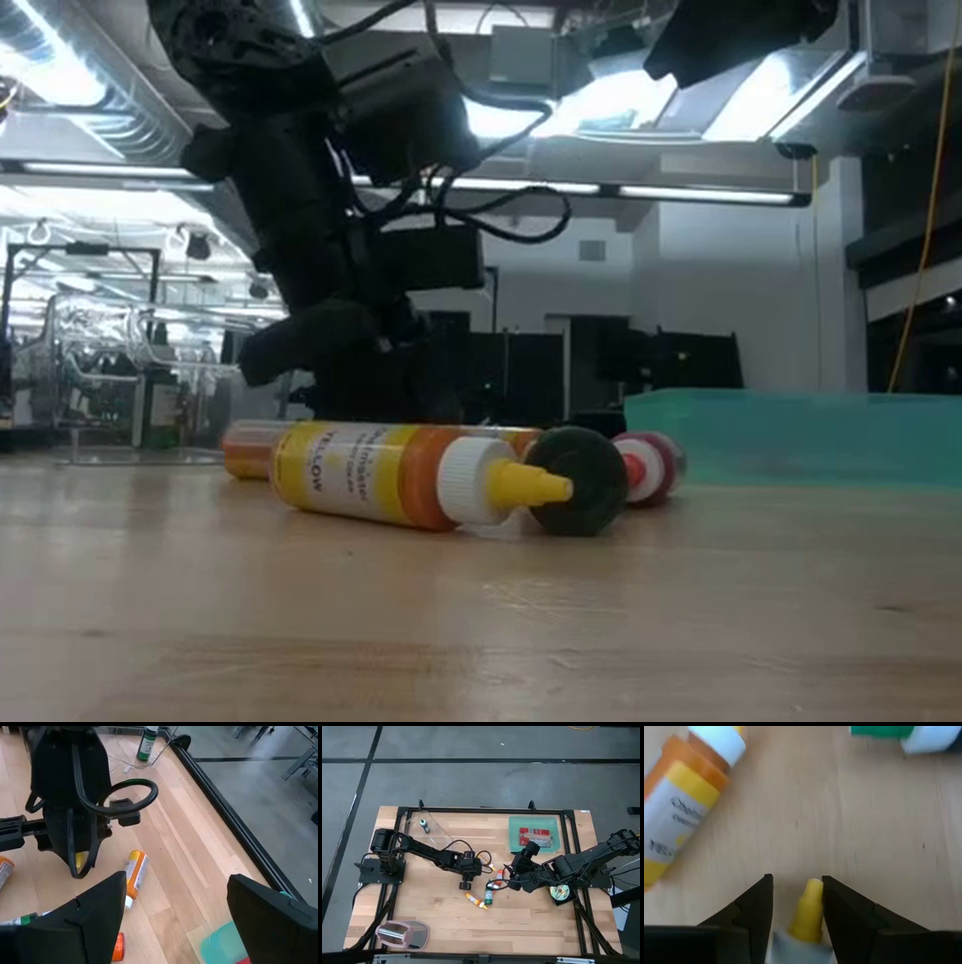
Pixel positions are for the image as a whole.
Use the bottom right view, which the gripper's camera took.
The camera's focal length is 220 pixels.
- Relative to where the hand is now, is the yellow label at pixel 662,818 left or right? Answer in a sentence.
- With respect to the fingers, the yellow label at pixel 662,818 is located on the left.
